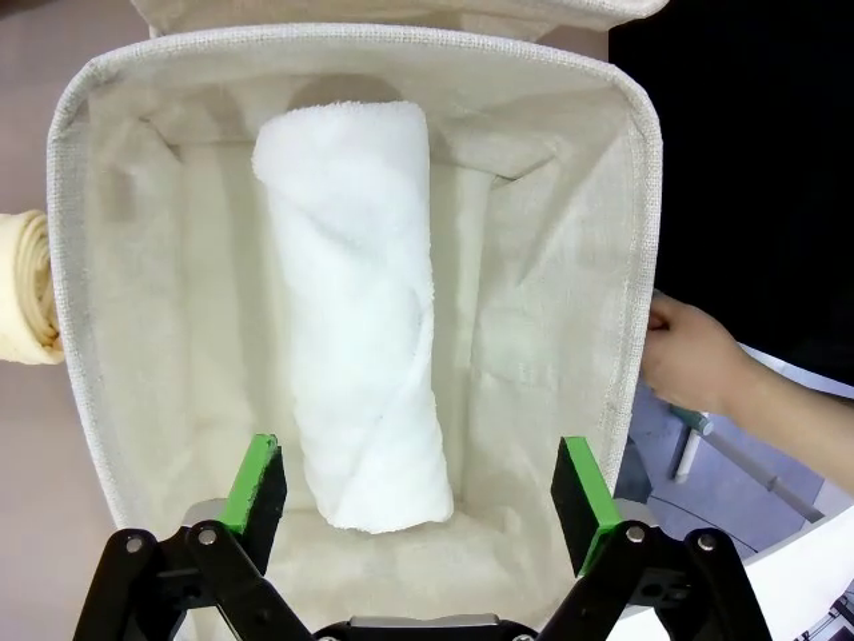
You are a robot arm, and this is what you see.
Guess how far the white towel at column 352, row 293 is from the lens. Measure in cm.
19 centimetres.
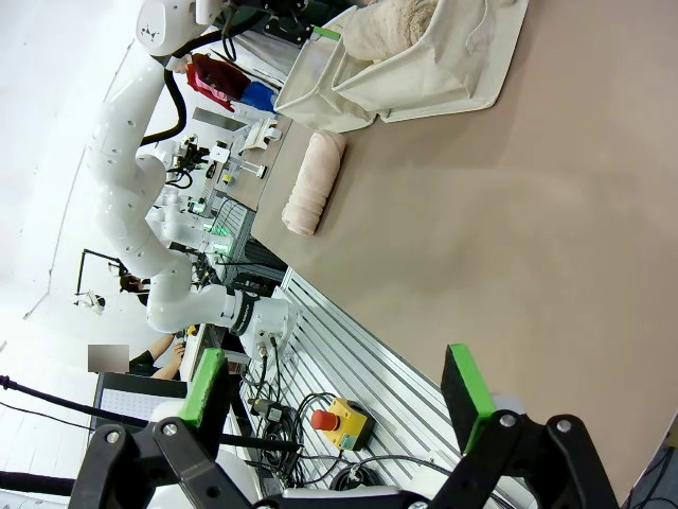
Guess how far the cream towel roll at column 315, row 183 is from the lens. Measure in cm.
74 centimetres.
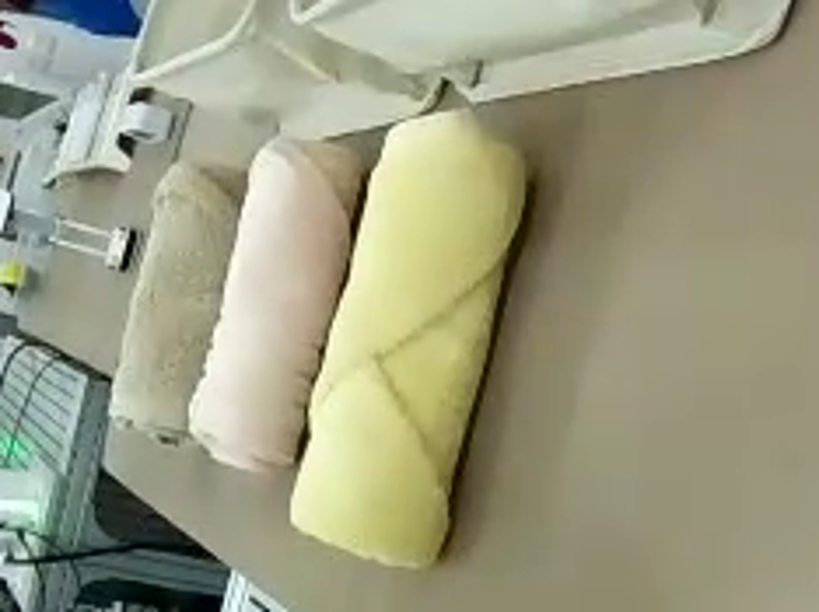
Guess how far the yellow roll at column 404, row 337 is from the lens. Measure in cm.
61 centimetres.
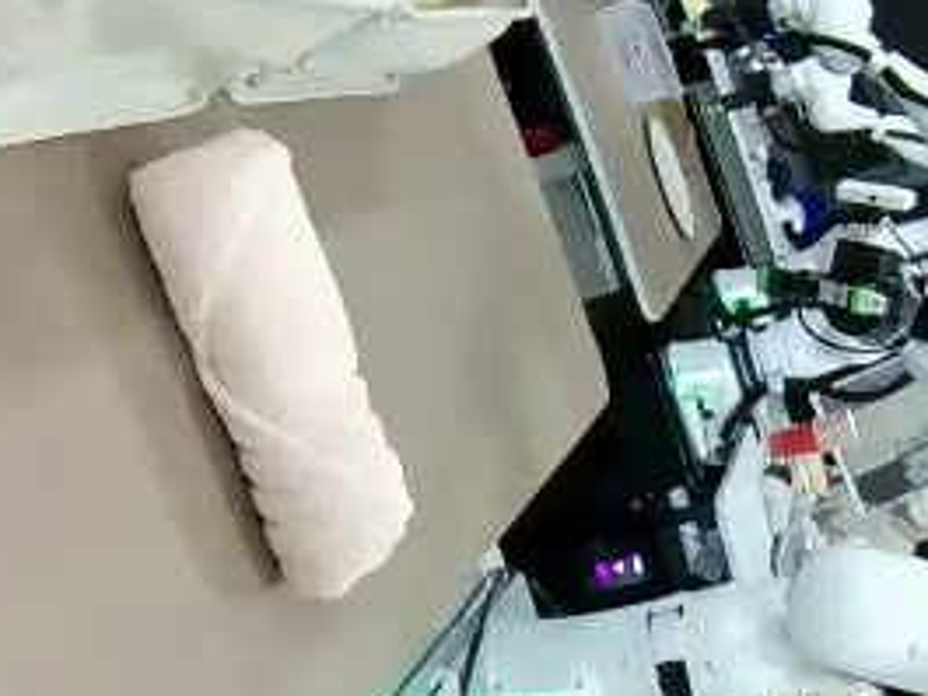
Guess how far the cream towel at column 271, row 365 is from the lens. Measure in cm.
56 centimetres.
